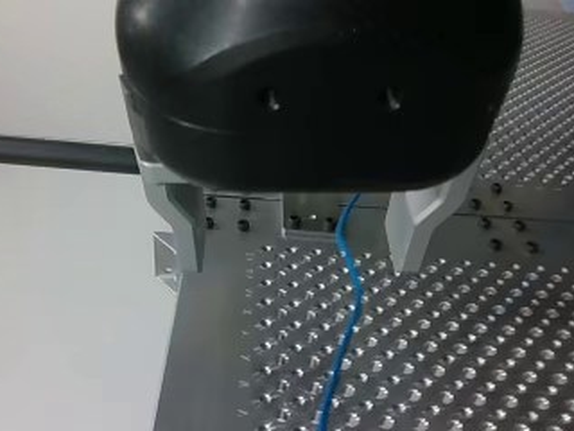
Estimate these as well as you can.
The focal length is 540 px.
Measured from the camera, the point at (85, 245) is 44.5 cm away.
From the lens, the point at (106, 254) is about 43.9 cm away.
Of the point at (329, 345) and the point at (517, 101), the one nearer the lens is the point at (329, 345).
The camera's distance to the point at (381, 286) comes out to 41.2 cm.
The estimated distance from the point at (85, 245) to the point at (106, 254) is 2.2 cm.
A straight line from the point at (329, 345) to the point at (381, 286) would be 7.5 cm long.
